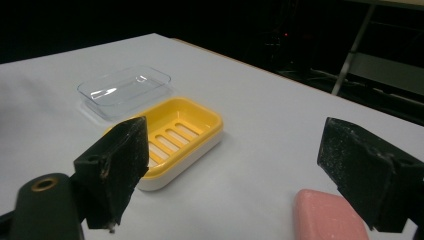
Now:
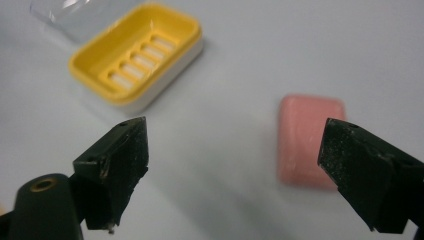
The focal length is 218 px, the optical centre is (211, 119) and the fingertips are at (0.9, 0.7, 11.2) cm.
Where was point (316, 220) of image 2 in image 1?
out of view
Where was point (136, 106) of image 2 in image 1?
[156, 184]
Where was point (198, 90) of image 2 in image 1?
[215, 176]
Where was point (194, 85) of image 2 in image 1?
[212, 171]
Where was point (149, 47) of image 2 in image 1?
[172, 133]
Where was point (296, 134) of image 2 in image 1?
[316, 229]
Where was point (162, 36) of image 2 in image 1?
[185, 125]
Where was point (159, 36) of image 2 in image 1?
[183, 124]
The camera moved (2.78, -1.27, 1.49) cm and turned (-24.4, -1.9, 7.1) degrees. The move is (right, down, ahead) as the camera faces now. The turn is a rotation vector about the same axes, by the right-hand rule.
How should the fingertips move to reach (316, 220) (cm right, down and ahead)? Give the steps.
Match in image 1: out of view, so can't triangulate
Depth: about 16.9 cm
Right of the camera = (x - centre x) * depth / focal length = (316 - 211) * 16.9 / 218 = 8.1 cm
Down from the camera = (y - centre y) * depth / focal length = (220 - 119) * 16.9 / 218 = 7.8 cm
From the fingertips = (right, down, depth) - fingertips = (8.1, 7.8, 16.9) - (0.9, 0.7, 11.2) = (7.2, 7.1, 5.7) cm
If I closed now, would that point be between the fingertips? no
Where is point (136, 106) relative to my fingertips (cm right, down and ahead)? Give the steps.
Match in image 1: (156, 184)
Lens distortion: small
With the camera's turn undone = (156, 184) rotated by (24.4, 1.9, -7.1) degrees = (168, 95)
Shift in x = 168 - 136 = 32 px
Pixels from centre = 168 - 211 = -43 px
Depth = (focal length * move right - pixels from centre * move ahead) / shift = (218 * 2.78 - (-43) * 1.49) / 32 = (606.04 - (-64.07)) / 32 = 670.11 / 32 = 20.9 cm
Right of the camera = (x - centre x) * depth / focal length = (136 - 211) * 20.9 / 218 = -7.2 cm
Down from the camera = (y - centre y) * depth / focal length = (106 - 119) * 20.9 / 218 = -1.2 cm
From the fingertips = (right, down, depth) - fingertips = (-7.2, -1.2, 20.9) - (0.9, 0.7, 11.2) = (-8.1, -1.9, 9.7) cm
If I closed now, would that point be between the fingertips? no
